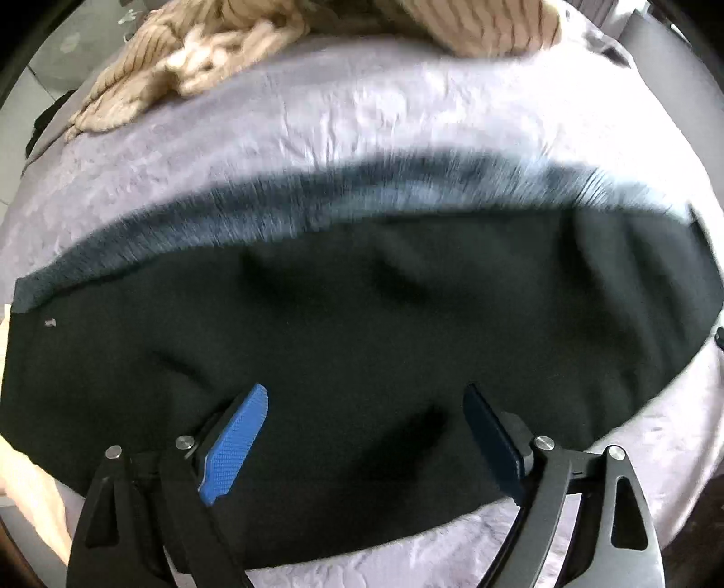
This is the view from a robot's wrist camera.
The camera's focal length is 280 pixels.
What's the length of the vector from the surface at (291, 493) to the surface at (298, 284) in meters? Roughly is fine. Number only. 0.10
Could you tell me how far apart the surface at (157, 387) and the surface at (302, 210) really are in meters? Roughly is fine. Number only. 0.12
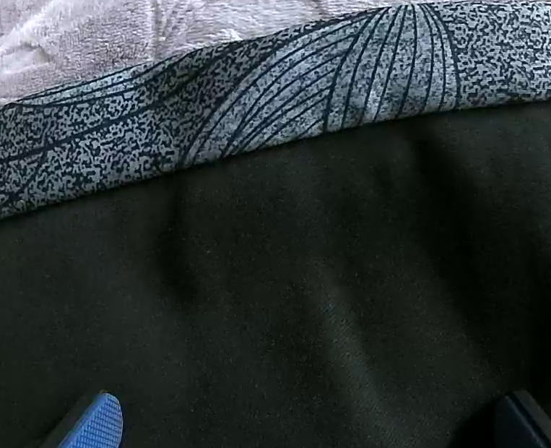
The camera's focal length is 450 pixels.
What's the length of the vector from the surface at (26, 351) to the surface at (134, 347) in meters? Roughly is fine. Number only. 0.04
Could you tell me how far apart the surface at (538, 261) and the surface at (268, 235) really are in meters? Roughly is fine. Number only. 0.07
